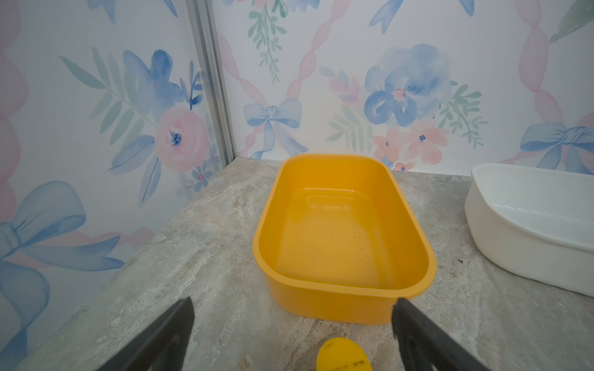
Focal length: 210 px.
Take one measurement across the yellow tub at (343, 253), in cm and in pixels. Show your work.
Actual size ~ 16.4 cm
Edges: (256, 229), (430, 246)
Apparent size = sqrt((430 - 256)**2 + (246 - 229)**2) = 175 px
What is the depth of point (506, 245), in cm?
22.3
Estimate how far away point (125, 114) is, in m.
0.308
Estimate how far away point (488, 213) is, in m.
0.235
